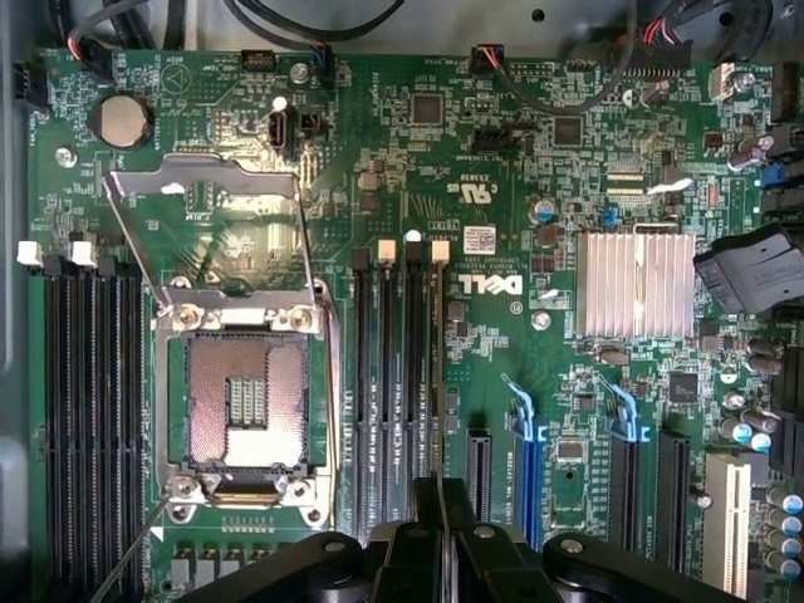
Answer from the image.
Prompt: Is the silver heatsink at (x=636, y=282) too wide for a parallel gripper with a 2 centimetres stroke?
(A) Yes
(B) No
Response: A

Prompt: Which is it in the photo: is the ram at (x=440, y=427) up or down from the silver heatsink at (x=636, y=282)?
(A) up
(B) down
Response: B

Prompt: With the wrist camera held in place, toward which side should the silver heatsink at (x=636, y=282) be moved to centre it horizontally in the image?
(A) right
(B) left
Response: B

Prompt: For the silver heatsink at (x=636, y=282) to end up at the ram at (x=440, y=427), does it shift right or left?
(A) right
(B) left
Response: B

